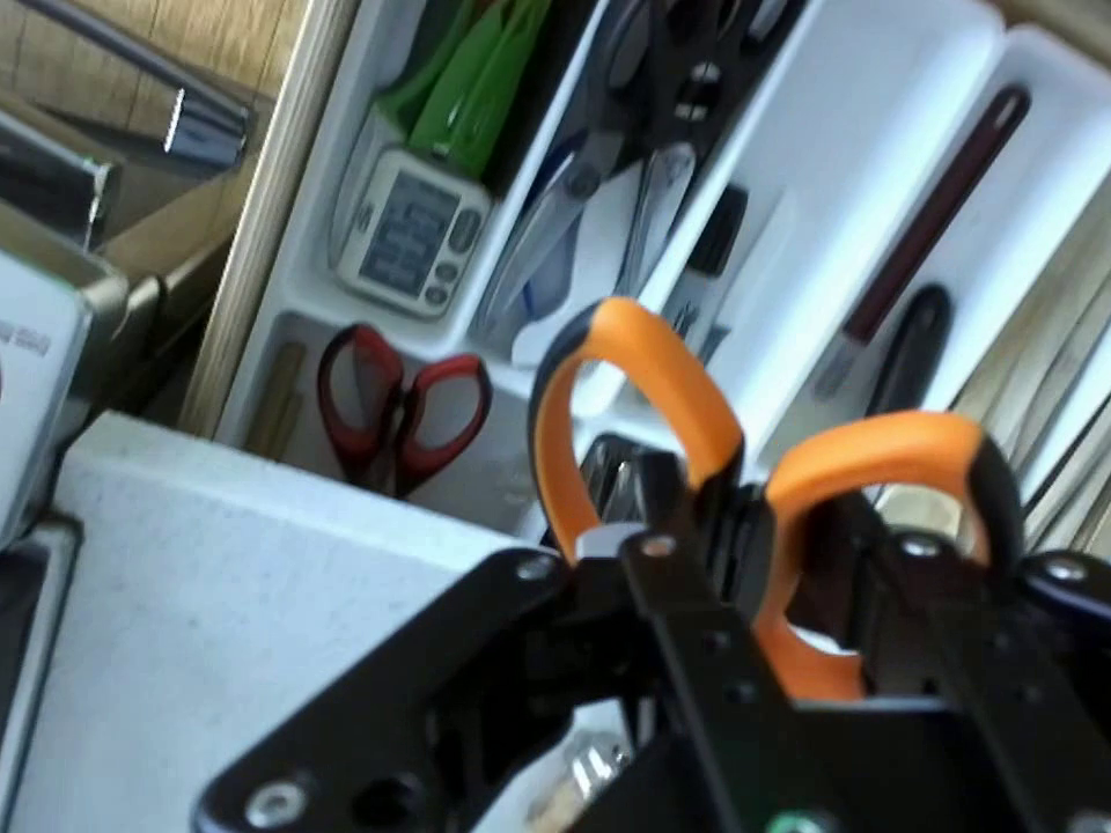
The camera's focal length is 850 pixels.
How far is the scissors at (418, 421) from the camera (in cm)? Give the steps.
Physical size ≈ 9.0 cm
Opposite edges: (318, 393), (475, 437)
Size in the image = √((475 - 318)² + (437 - 393)²) = 163 px
Depth = focal length × physical size / size in the image = 850 × 9.0 / 163 = 46.9 cm
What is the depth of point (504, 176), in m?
0.44
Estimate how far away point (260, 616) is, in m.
0.39
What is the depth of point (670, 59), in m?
0.40
